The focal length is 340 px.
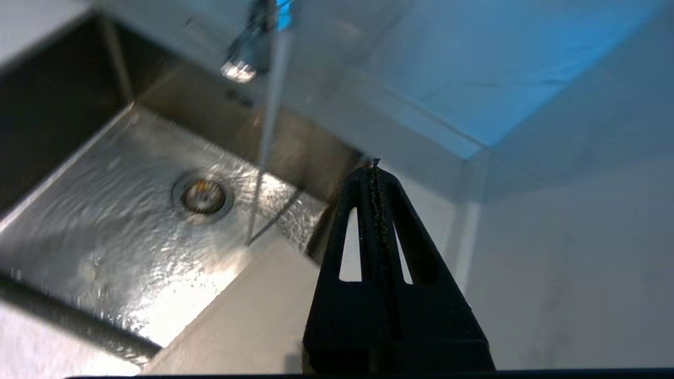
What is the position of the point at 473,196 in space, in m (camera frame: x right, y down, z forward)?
(0.215, 0.006, 0.534)

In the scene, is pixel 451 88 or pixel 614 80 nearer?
pixel 614 80

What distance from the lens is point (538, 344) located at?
0.297 metres

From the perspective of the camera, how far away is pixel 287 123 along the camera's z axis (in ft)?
1.909

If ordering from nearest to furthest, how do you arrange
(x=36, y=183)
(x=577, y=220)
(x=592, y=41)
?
(x=577, y=220)
(x=592, y=41)
(x=36, y=183)

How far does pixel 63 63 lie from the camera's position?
1.705ft

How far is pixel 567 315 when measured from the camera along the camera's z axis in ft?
0.937

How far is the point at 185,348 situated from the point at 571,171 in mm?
458

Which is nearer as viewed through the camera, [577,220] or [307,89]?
[577,220]

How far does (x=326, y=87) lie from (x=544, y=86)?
0.329 m

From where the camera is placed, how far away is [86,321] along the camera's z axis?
0.515 metres

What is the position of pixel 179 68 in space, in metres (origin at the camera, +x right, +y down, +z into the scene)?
(-0.265, -0.210, 0.571)

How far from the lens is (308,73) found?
588 mm

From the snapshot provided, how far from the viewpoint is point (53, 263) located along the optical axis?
1.745 ft

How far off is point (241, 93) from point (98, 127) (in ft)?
0.982

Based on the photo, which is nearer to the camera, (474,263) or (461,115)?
(474,263)

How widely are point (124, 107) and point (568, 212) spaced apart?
754 millimetres

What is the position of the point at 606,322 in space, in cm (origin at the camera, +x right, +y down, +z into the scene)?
(20.1, 9.7, 25.1)

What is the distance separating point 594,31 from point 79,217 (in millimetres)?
791

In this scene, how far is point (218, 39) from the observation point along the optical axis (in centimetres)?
56.1

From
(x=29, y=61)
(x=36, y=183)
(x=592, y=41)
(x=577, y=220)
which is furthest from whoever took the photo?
(x=36, y=183)

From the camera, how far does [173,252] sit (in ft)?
1.953

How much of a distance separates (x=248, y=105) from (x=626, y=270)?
1.756 feet
